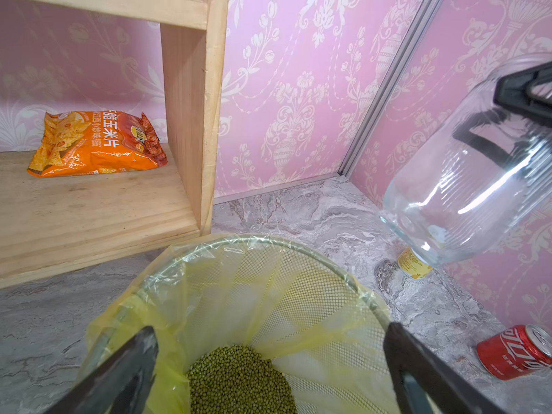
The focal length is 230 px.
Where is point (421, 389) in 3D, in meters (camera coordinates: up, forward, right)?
(-0.059, 0.082, 0.050)

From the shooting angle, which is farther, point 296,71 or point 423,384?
point 296,71

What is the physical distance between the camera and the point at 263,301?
293 millimetres

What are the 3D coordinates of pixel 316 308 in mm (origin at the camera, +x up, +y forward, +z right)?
(-106, 261, 44)

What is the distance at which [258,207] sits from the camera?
0.667 metres

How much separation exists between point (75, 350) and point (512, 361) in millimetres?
760

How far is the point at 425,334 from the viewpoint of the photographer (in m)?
0.518

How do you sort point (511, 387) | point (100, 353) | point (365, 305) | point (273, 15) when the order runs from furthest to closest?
point (511, 387) > point (273, 15) > point (365, 305) > point (100, 353)

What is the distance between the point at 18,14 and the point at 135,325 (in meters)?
0.400

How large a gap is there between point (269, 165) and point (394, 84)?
1.479 feet

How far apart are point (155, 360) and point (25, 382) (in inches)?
15.94

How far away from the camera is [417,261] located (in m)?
0.594

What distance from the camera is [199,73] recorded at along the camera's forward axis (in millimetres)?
190

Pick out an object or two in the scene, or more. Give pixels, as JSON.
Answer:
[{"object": "clear jar", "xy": [473, 172]}, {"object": "small yellow container", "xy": [413, 263]}]

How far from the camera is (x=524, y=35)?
1.637 ft

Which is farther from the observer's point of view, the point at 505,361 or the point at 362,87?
the point at 362,87

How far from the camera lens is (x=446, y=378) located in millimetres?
67

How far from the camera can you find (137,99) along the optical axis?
0.411m
